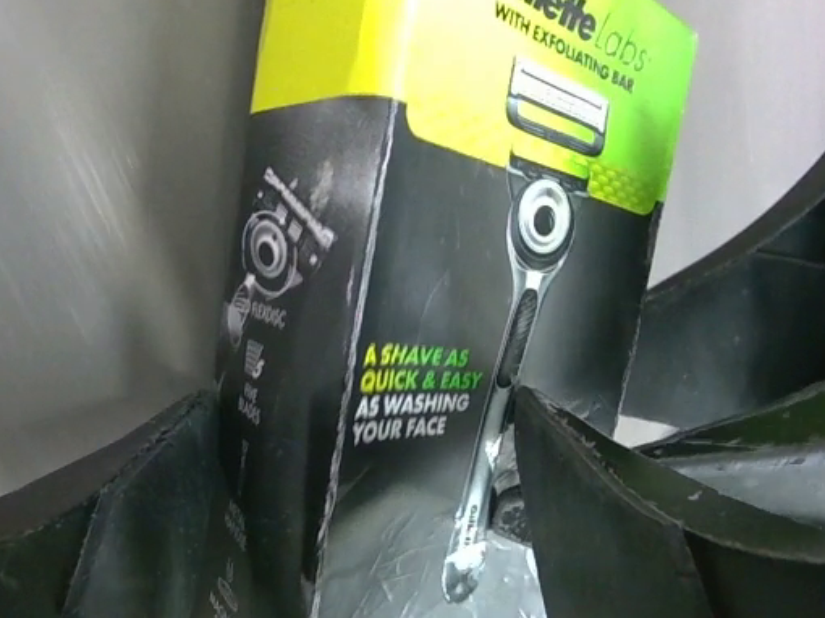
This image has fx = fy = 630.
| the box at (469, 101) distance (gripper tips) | 7 centimeters |
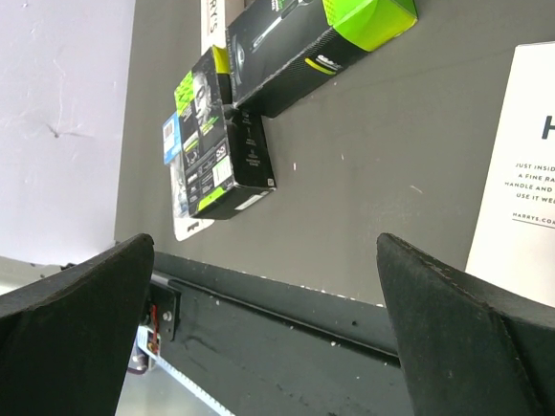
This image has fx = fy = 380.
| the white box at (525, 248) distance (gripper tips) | 14 centimeters |
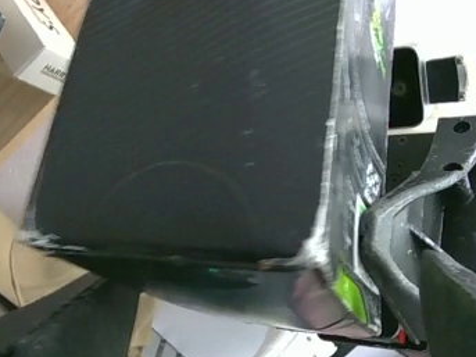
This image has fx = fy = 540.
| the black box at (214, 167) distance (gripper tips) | 6 centimeters |
